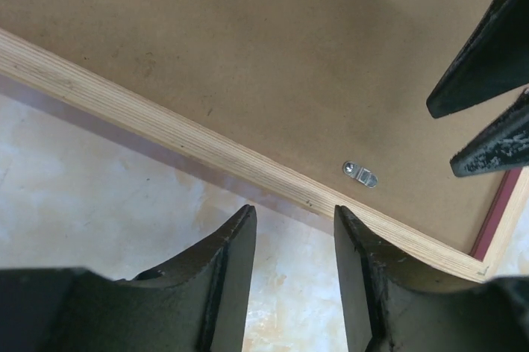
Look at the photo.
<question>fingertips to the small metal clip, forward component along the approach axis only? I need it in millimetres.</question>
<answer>37mm</answer>
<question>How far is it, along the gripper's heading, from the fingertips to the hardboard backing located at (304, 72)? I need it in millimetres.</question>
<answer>66mm</answer>
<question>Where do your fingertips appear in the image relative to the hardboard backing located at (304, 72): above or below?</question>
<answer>below</answer>
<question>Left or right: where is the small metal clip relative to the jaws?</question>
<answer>right</answer>
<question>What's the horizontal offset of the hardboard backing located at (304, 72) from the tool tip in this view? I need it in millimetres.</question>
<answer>right by 5mm</answer>
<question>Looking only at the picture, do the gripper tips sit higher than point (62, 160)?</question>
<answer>no</answer>
